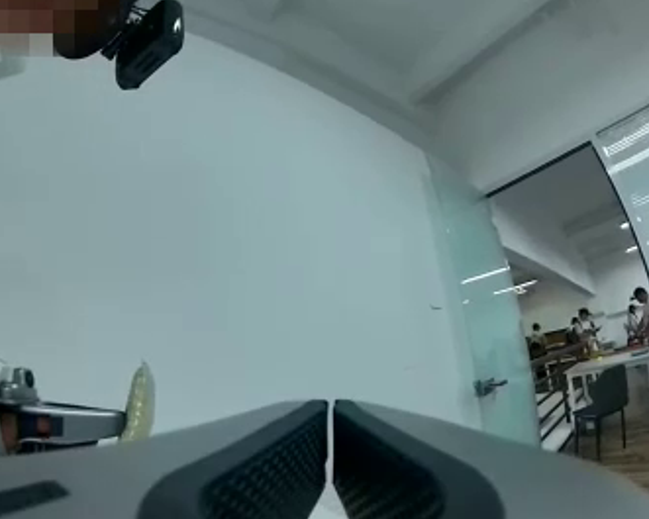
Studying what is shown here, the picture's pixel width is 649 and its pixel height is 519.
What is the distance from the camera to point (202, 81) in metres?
1.056

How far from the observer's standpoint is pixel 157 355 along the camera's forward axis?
67.8 centimetres

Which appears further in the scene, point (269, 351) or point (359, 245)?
point (359, 245)

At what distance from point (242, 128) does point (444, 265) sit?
1.225m

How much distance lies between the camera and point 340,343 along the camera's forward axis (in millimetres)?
1005

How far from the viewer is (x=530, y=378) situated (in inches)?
63.77

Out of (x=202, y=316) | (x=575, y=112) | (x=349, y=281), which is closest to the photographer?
(x=202, y=316)

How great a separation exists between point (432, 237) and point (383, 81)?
151.8 centimetres

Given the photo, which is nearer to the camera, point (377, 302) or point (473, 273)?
point (377, 302)

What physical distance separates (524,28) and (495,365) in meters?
2.639

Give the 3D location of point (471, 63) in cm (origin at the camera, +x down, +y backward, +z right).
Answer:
(-176.8, -220.4, 130.3)

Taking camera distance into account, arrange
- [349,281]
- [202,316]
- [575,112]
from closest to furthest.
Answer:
[202,316]
[349,281]
[575,112]

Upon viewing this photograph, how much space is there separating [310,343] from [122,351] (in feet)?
1.796

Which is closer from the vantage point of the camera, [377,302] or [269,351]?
[269,351]

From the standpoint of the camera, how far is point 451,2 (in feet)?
5.620

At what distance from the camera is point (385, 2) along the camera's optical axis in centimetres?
174.5

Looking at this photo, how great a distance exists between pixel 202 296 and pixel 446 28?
2626 mm

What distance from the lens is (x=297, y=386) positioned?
0.861 meters

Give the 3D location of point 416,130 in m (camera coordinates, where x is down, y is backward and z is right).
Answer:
(-1.166, -2.468, 0.820)

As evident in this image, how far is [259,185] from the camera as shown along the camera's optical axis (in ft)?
3.434

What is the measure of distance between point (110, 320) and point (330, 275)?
714mm

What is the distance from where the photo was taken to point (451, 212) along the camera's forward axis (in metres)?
1.770

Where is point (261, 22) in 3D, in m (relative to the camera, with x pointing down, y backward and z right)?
(-1.547, -1.623, -0.422)
